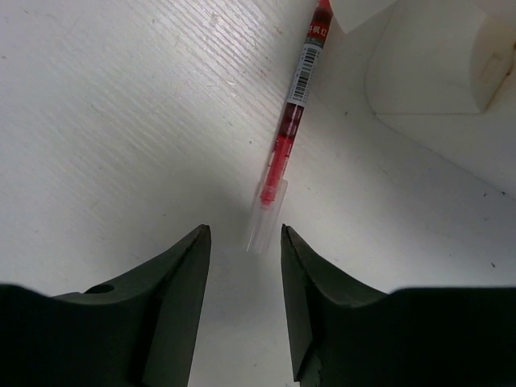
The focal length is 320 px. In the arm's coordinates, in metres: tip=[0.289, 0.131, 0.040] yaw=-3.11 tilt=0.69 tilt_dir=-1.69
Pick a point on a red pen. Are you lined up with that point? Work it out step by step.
Red pen: pixel (272, 187)
Spot straight below the gripper: (240, 216)
Gap right in the picture ≈ 0.018 m
Gap up in the picture ≈ 0.016 m
Picture right, in the arm's axes = (cos(yaw), sin(yaw)) = (cos(-3.11), sin(-3.11)) = (-1.000, -0.032)
Picture up, in the arm's axes = (-sin(yaw), cos(yaw)) = (0.032, -1.000)
Move = gap right × picture right + gap up × picture up = 0.018 × (-1.000, -0.032) + 0.016 × (0.032, -1.000) = (-0.017, -0.017) m
Target = tip + move = (0.289, 0.131) + (-0.017, -0.017) = (0.272, 0.114) m
Length of the move = √((-0.017)² + (-0.017)²) = 0.024 m
Lined up (within 0.02 m)? 0.024 ≥ 0.02, so no
